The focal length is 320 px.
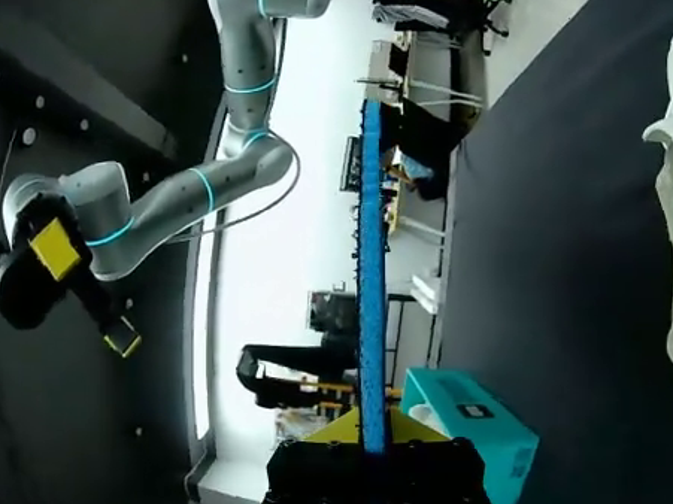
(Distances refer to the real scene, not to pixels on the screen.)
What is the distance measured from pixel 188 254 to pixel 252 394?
5.548 ft

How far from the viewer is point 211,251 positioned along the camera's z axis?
3.137 m

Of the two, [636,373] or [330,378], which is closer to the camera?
[636,373]

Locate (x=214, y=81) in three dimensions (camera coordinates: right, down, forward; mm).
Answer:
(-1459, -1999, 3084)

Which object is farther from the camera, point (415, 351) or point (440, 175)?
point (415, 351)

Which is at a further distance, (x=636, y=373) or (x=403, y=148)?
(x=403, y=148)

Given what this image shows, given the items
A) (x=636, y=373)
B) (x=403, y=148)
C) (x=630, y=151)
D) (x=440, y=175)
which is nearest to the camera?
(x=636, y=373)

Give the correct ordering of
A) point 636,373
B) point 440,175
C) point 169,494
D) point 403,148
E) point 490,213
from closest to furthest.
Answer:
point 636,373, point 490,213, point 403,148, point 440,175, point 169,494

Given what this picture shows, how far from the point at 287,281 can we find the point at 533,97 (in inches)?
118.01

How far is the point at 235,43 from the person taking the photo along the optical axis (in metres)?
0.412

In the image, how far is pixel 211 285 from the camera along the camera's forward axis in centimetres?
328.8

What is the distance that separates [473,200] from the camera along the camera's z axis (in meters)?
0.760

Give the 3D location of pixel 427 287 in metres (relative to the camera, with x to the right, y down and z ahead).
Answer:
(0.775, 0.294, 2.602)

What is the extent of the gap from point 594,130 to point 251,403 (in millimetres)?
3732

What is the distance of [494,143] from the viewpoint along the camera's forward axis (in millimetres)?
645

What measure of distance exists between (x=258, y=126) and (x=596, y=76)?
0.602 metres

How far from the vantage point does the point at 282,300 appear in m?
3.253

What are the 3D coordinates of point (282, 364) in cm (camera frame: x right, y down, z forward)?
(-43.3, 85.9, 231.3)

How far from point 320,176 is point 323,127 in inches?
23.16

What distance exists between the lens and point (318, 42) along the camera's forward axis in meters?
3.402

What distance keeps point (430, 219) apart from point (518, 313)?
2.778m

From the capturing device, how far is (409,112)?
1.953 metres

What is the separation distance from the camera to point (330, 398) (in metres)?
2.531
